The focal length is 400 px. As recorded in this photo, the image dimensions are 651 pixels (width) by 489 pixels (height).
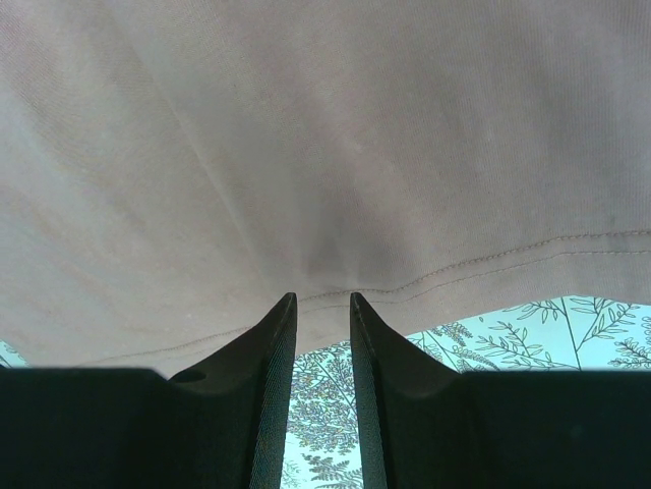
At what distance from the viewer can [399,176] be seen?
141 mm

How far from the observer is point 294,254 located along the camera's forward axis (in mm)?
169

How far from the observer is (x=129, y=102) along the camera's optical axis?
0.454 ft

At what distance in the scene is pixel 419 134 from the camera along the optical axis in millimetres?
131

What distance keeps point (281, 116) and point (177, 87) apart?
0.04 meters

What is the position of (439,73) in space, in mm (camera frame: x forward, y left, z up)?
(119, -34, 52)

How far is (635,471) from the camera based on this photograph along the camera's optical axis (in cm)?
2.9

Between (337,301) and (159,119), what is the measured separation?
0.339 ft

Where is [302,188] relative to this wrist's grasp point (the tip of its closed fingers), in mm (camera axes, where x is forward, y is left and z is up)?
(0, 7, 42)

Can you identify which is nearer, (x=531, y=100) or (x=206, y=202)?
(x=531, y=100)

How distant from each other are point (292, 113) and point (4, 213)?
0.14 m

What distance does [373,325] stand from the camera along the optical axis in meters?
0.11

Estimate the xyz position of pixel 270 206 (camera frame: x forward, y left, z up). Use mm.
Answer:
(156, 22, 17)

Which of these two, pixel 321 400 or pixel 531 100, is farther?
pixel 321 400

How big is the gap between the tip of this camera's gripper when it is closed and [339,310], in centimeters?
3.8

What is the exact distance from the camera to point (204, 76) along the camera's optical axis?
129 millimetres

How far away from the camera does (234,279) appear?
0.600 feet

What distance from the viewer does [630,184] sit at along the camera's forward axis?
13.1 cm

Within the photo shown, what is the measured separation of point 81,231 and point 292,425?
168 mm

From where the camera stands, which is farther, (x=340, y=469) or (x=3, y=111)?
(x=340, y=469)

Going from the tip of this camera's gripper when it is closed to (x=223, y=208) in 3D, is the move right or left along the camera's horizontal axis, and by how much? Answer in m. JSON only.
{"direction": "left", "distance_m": 0.040}

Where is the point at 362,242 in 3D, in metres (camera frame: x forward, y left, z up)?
(0.160, -0.015, 0.002)

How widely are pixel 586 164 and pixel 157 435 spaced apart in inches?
5.67

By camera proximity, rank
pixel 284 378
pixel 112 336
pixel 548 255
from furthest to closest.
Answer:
pixel 112 336 > pixel 548 255 > pixel 284 378

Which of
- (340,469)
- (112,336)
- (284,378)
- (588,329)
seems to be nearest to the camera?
(284,378)

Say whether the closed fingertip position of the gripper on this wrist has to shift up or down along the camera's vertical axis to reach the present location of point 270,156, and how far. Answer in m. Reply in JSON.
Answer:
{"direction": "up", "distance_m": 0.052}

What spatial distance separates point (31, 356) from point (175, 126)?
0.666 feet
